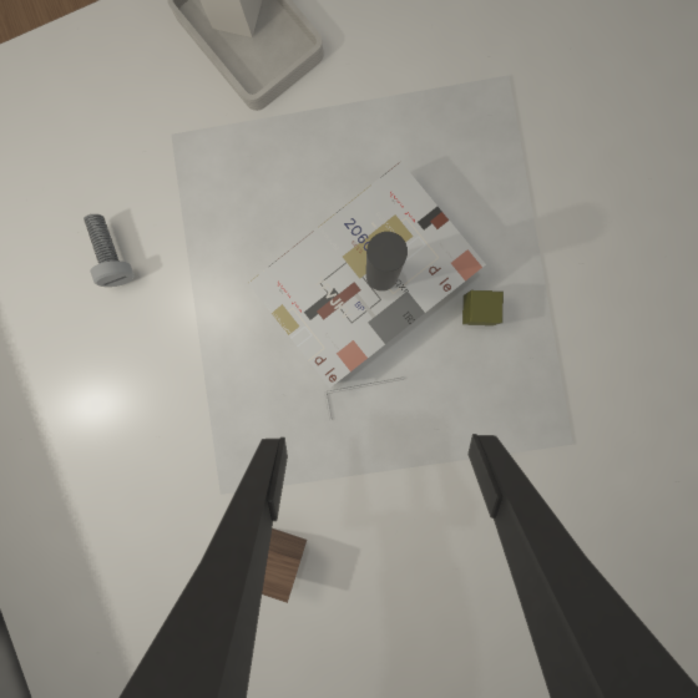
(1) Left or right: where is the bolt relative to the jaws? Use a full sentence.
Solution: In this image, the bolt sits on the gripper's left.
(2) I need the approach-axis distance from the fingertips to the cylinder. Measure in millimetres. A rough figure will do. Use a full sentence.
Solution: The forward offset of the cylinder from the gripper's fingertips along the tool axis is 185 mm.
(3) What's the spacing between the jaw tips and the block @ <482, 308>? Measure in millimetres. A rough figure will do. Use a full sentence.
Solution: The gap from the gripper tips to the block @ <482, 308> is around 271 mm.
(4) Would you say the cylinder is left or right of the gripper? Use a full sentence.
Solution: Relative to the gripper, the cylinder is on the right.
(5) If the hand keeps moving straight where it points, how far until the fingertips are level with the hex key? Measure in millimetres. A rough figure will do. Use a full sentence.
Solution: The gripper's remaining advance to be level with the hex key is 218 mm.
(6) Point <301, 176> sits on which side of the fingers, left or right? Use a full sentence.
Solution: For alignment with point <301, 176>, the direction of travel is left.
